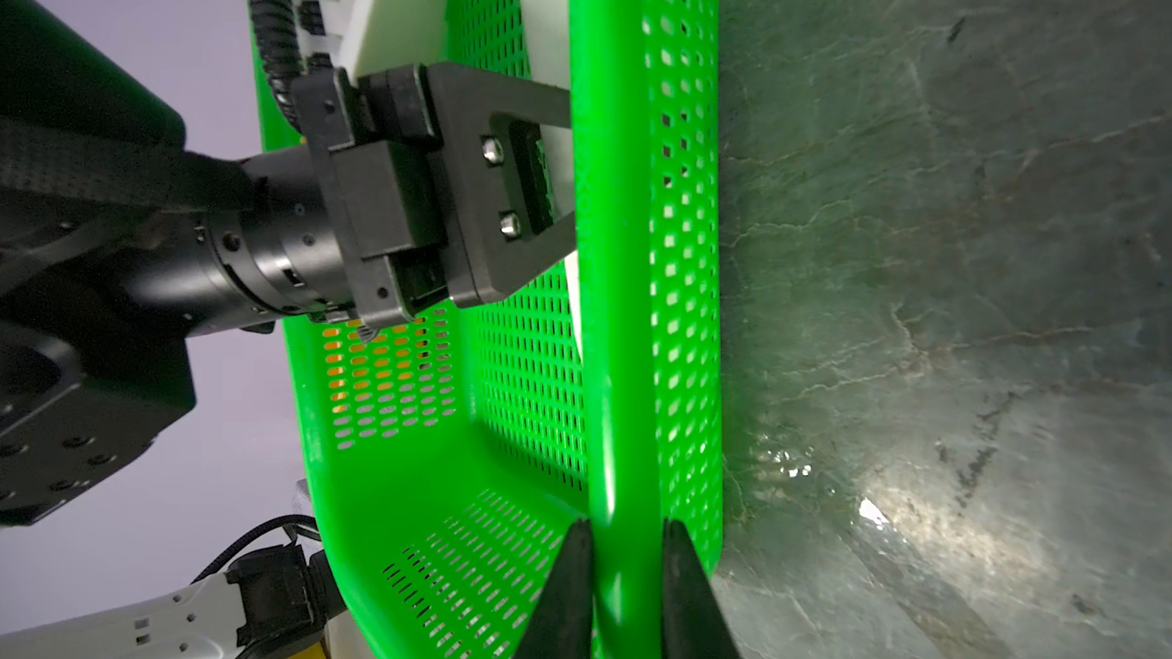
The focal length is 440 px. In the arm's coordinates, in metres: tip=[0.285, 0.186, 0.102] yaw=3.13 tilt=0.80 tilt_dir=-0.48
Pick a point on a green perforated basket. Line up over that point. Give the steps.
Green perforated basket: pixel (471, 439)
Going straight down, the gripper lands at: (783, 415)
Gap right in the image ≈ -0.210 m
Gap up in the image ≈ -0.070 m
Image right, in the arm's axes = (cos(yaw), sin(yaw)) = (cos(3.13), sin(3.13)) = (-1.000, 0.012)
Image up, in the arm's axes = (-sin(yaw), cos(yaw)) = (-0.012, -1.000)
Move = gap right × image right + gap up × image up = -0.210 × (-1.000, 0.012) + (-0.070) × (-0.012, -1.000) = (0.211, 0.067) m
New position = tip + move = (0.285, 0.186) + (0.211, 0.067) = (0.496, 0.253) m
Distance to move = √(0.211² + 0.067²) = 0.221 m
Lined up already (within 0.02 m)? 0.221 ≥ 0.02, so no
